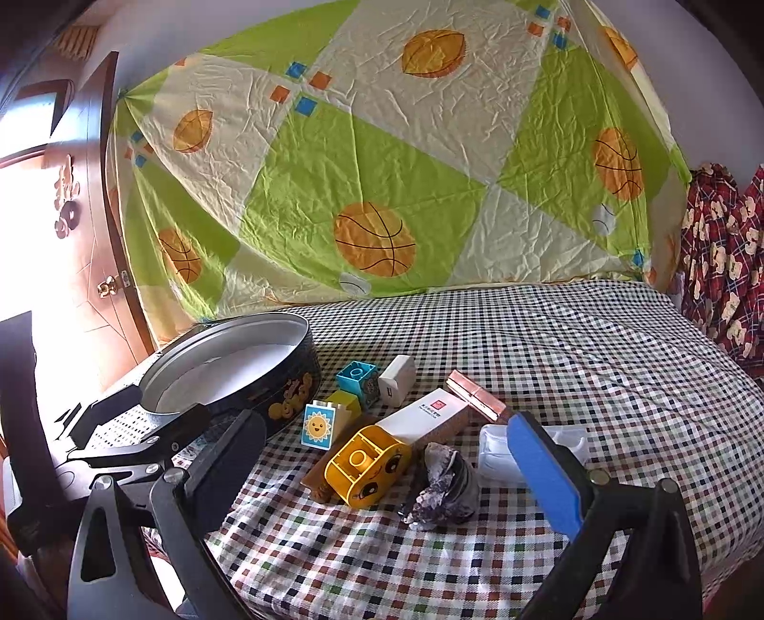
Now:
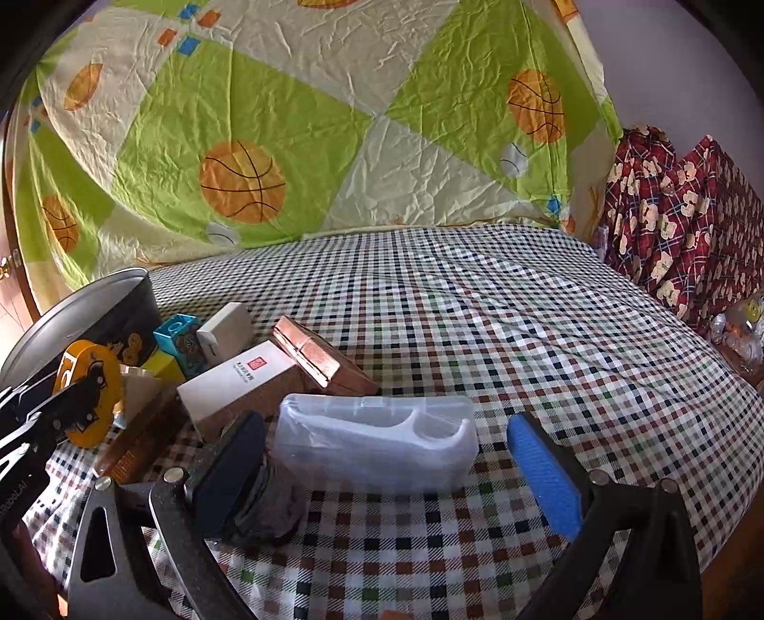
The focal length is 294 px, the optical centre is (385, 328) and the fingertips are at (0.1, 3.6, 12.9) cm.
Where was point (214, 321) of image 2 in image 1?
[392, 370]
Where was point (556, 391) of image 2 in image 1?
[633, 425]
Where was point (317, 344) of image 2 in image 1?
[486, 391]
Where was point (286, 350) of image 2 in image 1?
[459, 395]
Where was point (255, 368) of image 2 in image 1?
[438, 408]
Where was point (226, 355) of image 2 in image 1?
[401, 396]
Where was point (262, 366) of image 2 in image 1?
[443, 407]
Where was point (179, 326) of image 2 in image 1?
[361, 373]
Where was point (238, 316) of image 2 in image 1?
[409, 367]
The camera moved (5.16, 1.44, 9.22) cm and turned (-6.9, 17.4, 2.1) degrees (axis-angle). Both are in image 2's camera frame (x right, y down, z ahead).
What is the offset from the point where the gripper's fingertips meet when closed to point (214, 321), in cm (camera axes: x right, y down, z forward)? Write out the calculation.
In image 1: (392, 370)
Lens distortion: too large to triangulate
Depth ≈ 20.5 cm
Right of the camera ≈ -13.6 cm
Down from the camera ≈ -0.6 cm
From the fingertips = (right, down, depth) − fingertips = (-13.6, -0.6, 20.5) − (0.1, 3.6, 12.9) = (-13.7, -4.2, 7.6) cm
Between the fingers? no
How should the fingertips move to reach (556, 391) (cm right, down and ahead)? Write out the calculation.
In image 1: (633, 425)
Lens distortion: too large to triangulate
Depth ≈ 17.4 cm
Right of the camera ≈ 11.7 cm
Down from the camera ≈ 4.4 cm
From the fingertips = (right, down, depth) − fingertips = (11.7, 4.4, 17.4) − (0.1, 3.6, 12.9) = (11.6, 0.8, 4.5) cm
Between the fingers? no
